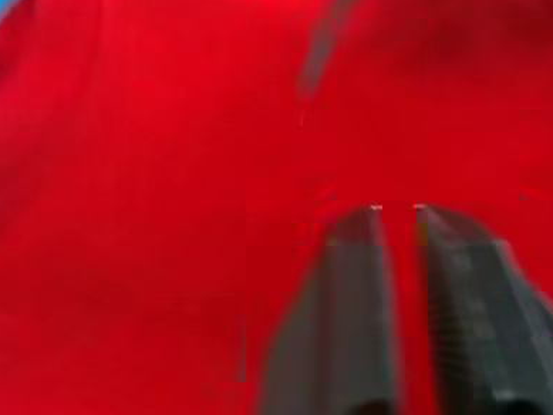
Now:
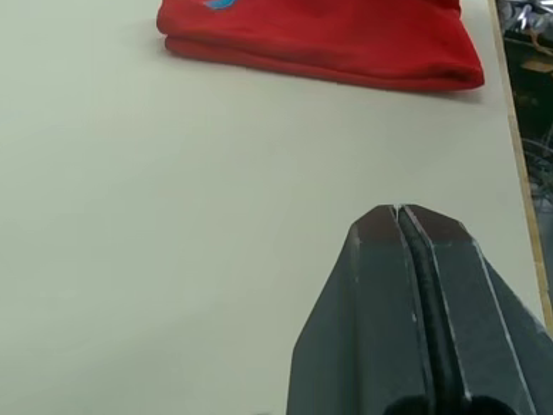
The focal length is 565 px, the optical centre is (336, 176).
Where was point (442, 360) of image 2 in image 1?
on the gripper
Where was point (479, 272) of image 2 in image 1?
on the gripper
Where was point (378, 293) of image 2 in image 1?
on the gripper
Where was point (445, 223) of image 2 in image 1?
on the gripper
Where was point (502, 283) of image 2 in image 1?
on the gripper
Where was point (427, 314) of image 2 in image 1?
on the gripper
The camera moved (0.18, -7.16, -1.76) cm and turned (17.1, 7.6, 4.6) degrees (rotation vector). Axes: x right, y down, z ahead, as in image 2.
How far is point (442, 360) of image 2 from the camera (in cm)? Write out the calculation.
In image 1: it moves with the camera, so can't triangulate
Depth ≈ 6.1 cm
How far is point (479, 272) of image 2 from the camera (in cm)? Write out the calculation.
In image 1: it moves with the camera, so can't triangulate
Depth ≈ 7.2 cm
